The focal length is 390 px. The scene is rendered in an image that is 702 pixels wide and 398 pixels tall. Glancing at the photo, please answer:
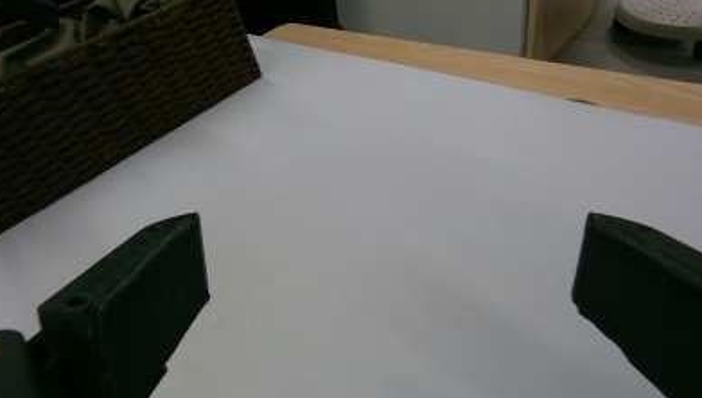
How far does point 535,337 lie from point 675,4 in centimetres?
179.9

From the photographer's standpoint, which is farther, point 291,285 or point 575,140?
point 575,140

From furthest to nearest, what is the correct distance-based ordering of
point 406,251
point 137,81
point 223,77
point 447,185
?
point 223,77 → point 137,81 → point 447,185 → point 406,251

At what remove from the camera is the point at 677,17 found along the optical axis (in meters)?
1.343

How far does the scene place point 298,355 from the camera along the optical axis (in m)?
0.220

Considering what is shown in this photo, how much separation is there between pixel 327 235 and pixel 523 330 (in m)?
0.141

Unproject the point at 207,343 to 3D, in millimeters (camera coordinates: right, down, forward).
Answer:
(-88, 89, 239)

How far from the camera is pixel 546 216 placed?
0.253 meters

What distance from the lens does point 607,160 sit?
27.6 centimetres

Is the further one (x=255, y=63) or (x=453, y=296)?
(x=255, y=63)

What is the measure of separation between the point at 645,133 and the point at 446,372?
237mm

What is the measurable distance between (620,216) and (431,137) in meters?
0.155

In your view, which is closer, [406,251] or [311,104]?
[406,251]

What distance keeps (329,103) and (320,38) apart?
242 mm

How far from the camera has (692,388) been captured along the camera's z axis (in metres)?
0.067

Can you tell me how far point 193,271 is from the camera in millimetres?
85

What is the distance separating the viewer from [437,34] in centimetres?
158.9

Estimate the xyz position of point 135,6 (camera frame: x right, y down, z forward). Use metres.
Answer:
(-0.264, -0.237, 0.477)

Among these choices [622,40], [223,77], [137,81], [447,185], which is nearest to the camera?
[447,185]

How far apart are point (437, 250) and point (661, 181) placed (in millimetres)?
154

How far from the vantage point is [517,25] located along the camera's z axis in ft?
4.414

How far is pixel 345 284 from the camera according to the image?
249 mm

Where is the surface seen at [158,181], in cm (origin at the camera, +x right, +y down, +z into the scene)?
(-18.8, -1.7, 38.3)
